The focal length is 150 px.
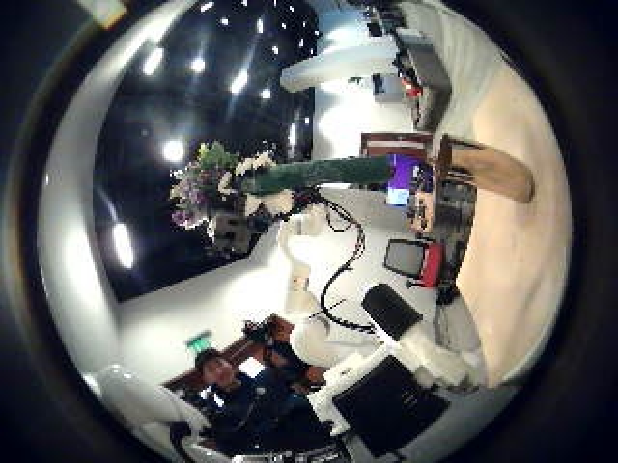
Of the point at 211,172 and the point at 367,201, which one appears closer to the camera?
the point at 211,172

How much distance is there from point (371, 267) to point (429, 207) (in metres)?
1.325

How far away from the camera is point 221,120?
2070 millimetres

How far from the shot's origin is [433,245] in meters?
1.241

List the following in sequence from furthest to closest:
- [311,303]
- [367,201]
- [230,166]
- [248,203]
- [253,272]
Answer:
[253,272]
[367,201]
[311,303]
[230,166]
[248,203]

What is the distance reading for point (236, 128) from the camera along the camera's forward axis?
7.864ft

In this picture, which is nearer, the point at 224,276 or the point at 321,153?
the point at 224,276

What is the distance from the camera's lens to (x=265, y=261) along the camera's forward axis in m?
3.375

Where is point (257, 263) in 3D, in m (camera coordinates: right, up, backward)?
(-1.116, -0.851, -3.375)

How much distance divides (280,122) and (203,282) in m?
4.098

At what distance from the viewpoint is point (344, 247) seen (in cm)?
238.5

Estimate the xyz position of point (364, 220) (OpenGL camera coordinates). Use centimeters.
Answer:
(99.4, 11.8, -233.1)

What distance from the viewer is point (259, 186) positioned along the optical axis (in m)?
0.217

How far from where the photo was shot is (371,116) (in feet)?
9.791

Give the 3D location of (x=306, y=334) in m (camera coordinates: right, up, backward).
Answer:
(0.005, -0.318, -0.375)

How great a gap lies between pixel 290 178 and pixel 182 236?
2.820 meters

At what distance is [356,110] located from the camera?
3.131m

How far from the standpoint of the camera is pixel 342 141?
3.574 metres

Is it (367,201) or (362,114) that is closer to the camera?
(367,201)

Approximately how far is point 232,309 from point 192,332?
72.9 centimetres

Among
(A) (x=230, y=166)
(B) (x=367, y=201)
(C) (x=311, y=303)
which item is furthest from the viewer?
(B) (x=367, y=201)

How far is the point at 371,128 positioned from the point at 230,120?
10.852 feet

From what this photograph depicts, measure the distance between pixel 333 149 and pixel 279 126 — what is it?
5.242 feet
